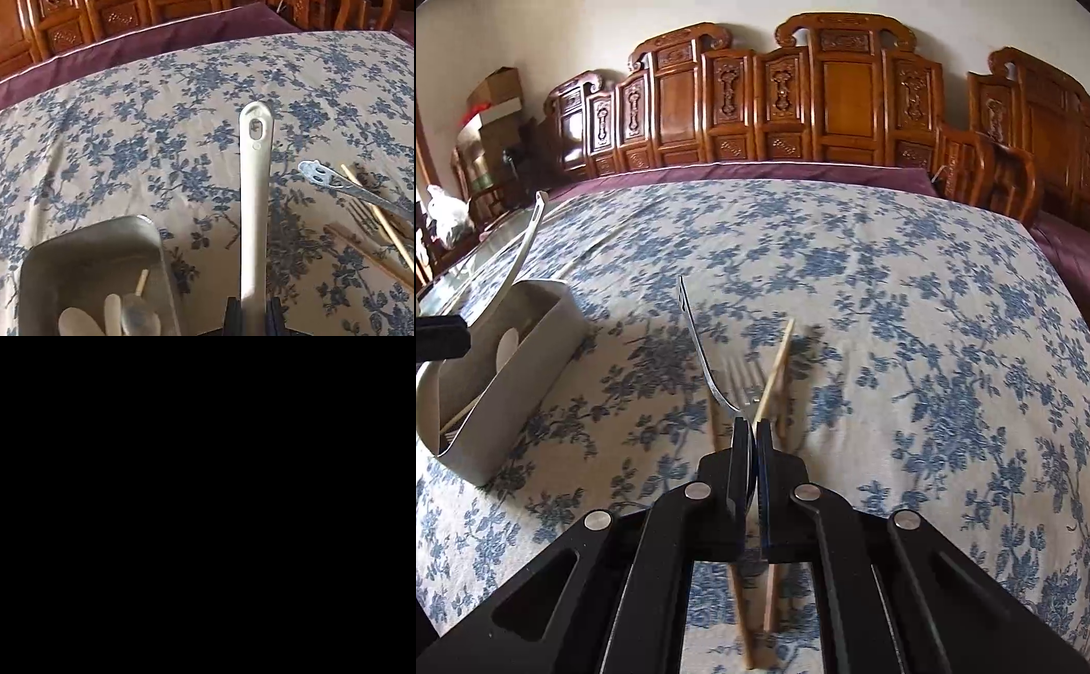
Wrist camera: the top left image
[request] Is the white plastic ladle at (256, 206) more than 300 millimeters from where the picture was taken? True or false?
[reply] false
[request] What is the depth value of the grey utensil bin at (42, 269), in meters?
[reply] ~0.237 meters
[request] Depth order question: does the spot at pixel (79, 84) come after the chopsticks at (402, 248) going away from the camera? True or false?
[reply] true
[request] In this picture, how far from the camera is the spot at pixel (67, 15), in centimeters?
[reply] ~103.3 centimeters
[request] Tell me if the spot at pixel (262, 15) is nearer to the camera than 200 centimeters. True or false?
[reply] true
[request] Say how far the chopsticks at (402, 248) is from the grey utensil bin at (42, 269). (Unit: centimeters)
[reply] ~30.8 centimeters
